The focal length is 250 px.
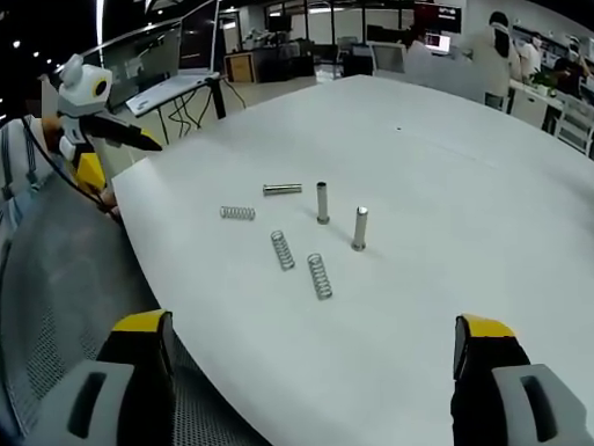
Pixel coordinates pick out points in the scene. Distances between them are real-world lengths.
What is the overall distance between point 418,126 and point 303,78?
4877 mm

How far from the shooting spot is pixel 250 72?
14.325 feet

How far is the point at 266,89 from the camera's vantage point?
3.992 metres

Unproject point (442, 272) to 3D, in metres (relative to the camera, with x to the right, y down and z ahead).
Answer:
(0.168, 0.060, 0.245)

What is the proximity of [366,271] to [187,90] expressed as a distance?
2.085ft

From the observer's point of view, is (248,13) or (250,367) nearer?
(250,367)

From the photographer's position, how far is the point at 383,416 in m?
0.150

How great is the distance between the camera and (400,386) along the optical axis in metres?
0.167

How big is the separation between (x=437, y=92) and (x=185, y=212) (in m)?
1.059

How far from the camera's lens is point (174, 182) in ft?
1.473

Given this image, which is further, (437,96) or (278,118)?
(437,96)

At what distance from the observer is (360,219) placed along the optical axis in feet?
0.830

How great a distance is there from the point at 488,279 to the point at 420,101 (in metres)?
0.729

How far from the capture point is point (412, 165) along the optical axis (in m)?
0.410

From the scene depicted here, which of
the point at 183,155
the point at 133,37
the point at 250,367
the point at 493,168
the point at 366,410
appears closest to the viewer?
the point at 366,410

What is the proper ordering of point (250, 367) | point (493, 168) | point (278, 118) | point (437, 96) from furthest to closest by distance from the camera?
point (437, 96) → point (278, 118) → point (493, 168) → point (250, 367)

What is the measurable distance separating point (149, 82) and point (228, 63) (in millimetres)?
1901

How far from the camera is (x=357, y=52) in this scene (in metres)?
4.016

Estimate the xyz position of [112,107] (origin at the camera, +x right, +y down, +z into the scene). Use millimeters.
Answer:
(-4233, -2533, 3933)

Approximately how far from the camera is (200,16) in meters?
0.501

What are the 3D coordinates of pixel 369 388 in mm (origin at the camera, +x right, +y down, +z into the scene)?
(61, 145, 171)

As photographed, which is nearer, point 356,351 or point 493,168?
point 356,351

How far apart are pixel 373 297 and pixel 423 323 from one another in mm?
60
